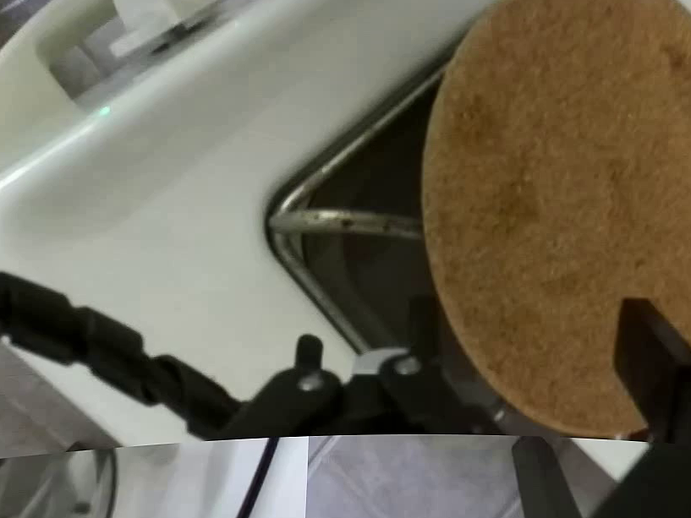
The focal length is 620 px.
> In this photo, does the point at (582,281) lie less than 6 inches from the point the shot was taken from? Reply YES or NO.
NO
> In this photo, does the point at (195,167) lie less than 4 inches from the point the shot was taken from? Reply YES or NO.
NO
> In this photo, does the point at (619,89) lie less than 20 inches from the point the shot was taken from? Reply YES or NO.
YES
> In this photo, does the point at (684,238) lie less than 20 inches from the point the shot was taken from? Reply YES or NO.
YES
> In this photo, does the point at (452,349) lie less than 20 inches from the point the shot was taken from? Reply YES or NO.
YES
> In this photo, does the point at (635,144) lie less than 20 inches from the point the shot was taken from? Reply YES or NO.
YES
